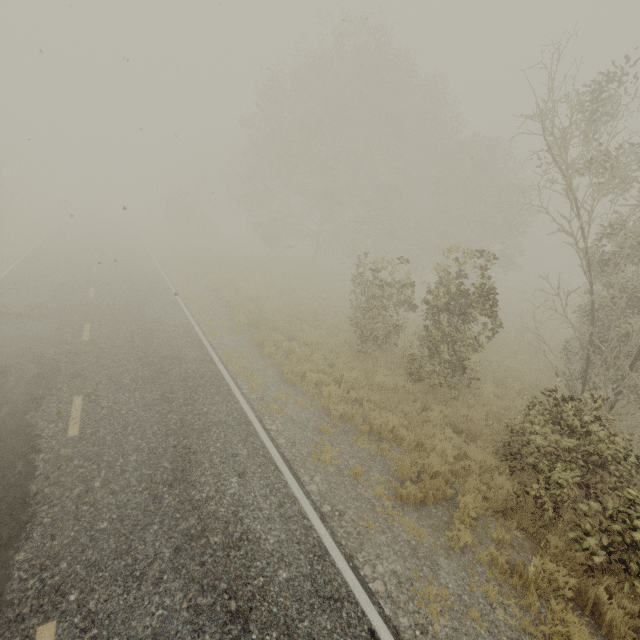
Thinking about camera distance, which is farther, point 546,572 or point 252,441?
point 252,441

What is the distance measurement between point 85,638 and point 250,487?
9.12 ft

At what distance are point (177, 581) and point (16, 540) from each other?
7.78 feet

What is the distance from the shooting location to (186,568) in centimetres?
449

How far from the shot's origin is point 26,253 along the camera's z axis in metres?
20.2

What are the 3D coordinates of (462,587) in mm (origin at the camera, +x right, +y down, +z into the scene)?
(2268, 4258, 5094)

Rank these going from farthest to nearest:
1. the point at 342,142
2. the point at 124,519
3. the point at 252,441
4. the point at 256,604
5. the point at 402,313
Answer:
the point at 342,142, the point at 402,313, the point at 252,441, the point at 124,519, the point at 256,604

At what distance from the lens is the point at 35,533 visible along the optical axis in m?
4.60

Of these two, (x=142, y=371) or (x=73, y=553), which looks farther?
(x=142, y=371)

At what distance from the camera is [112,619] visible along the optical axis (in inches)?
151

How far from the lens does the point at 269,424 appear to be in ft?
26.6

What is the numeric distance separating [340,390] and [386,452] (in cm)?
254

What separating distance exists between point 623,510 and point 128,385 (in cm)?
1050

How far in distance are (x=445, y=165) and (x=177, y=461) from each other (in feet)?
99.4

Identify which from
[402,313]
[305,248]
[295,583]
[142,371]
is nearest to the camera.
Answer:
[295,583]

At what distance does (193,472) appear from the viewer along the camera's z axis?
6.09m

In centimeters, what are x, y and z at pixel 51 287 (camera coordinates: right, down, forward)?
(-1226, -148, 1461)

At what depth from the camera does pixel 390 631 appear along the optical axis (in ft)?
14.0

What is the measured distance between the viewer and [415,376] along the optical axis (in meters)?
11.5

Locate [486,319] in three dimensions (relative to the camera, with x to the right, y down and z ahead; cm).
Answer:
(1137, -3, 2186)

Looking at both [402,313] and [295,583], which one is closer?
[295,583]

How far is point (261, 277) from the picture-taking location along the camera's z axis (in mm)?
24297
